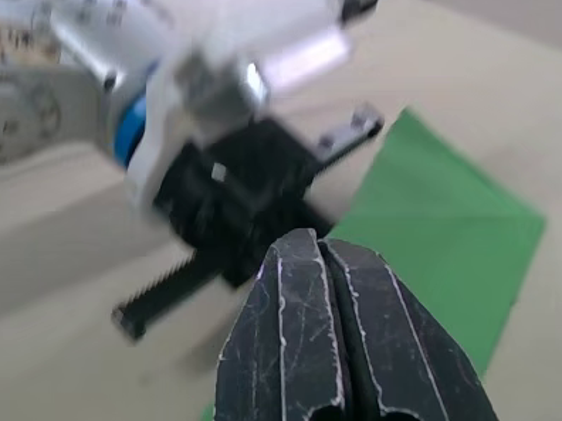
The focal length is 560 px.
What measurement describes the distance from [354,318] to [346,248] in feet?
0.059

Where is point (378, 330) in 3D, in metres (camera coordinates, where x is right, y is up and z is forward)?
(0.012, -0.014, 0.067)

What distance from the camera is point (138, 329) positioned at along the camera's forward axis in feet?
0.651

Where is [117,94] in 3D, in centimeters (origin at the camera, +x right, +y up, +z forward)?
(-6.8, 4.8, 22.7)

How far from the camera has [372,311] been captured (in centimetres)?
7.0

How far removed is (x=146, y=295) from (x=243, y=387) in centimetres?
14.7

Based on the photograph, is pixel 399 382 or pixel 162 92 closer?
pixel 399 382

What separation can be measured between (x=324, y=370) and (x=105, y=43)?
0.203m

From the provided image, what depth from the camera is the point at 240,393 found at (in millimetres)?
62

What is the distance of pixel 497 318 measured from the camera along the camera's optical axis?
8.69 inches

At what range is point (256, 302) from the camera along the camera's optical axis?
7.5 centimetres

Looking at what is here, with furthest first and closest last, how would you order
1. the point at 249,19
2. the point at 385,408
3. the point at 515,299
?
the point at 515,299 → the point at 249,19 → the point at 385,408

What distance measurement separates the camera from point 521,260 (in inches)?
9.21

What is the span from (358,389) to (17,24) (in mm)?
222

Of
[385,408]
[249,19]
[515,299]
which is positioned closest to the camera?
[385,408]

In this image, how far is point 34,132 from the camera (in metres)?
0.235

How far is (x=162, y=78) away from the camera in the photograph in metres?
0.179

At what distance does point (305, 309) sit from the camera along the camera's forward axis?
0.069 meters

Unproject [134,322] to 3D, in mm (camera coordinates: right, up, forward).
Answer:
(-52, -39, 197)

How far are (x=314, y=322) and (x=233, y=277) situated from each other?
0.150 metres

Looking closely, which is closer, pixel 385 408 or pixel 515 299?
pixel 385 408

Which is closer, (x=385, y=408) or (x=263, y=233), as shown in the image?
(x=385, y=408)
